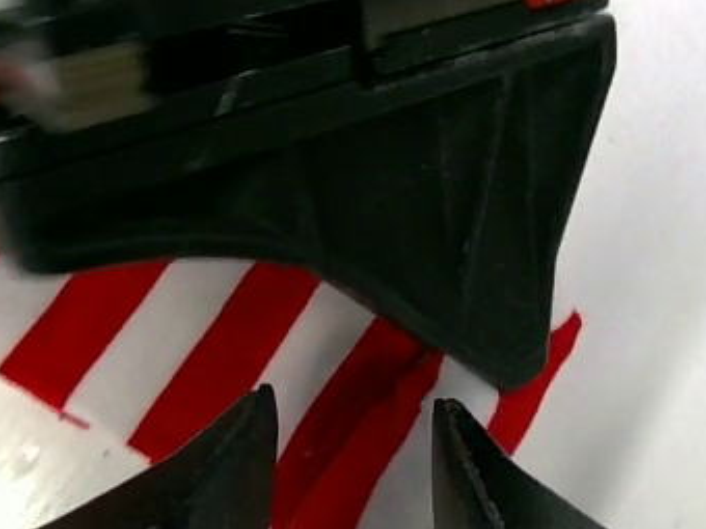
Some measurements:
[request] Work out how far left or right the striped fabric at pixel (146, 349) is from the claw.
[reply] Left 0.050m
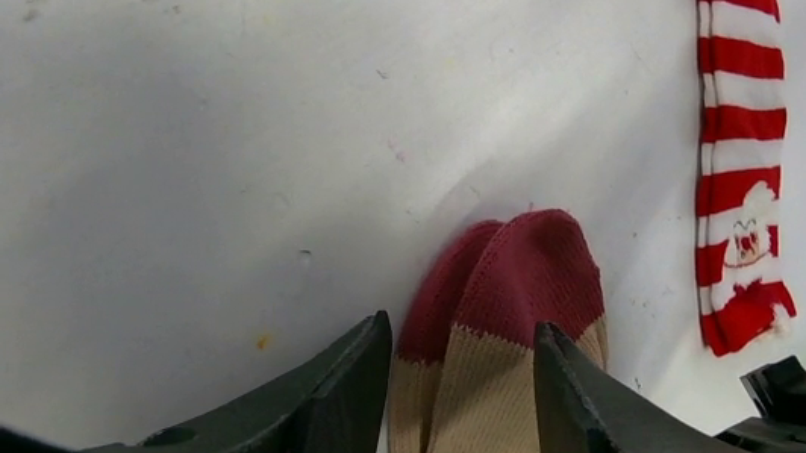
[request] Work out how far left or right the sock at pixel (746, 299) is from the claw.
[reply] Right 0.140m
